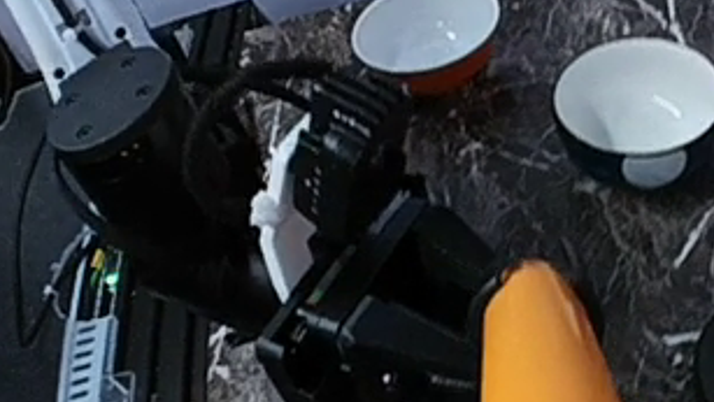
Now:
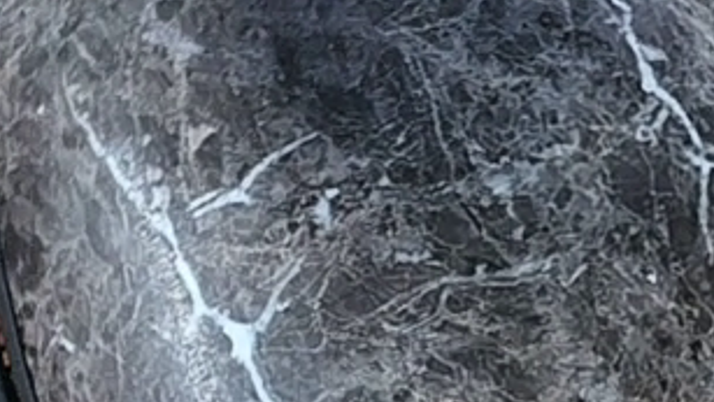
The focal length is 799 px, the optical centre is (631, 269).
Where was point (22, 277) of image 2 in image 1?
out of view
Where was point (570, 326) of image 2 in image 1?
out of view
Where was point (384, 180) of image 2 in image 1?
out of view
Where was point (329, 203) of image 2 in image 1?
out of view
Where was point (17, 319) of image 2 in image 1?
out of view
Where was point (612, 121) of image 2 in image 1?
out of view
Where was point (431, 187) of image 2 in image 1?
out of view
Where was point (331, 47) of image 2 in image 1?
out of view
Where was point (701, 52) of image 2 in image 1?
out of view
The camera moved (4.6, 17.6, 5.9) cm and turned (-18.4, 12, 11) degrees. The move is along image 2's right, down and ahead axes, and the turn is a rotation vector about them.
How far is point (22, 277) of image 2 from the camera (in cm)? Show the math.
In image 1: out of view, so can't triangulate
Depth by eye ~ 31.3 cm
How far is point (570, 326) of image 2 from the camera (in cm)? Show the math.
In image 1: out of view, so can't triangulate
Depth by eye ~ 33.0 cm
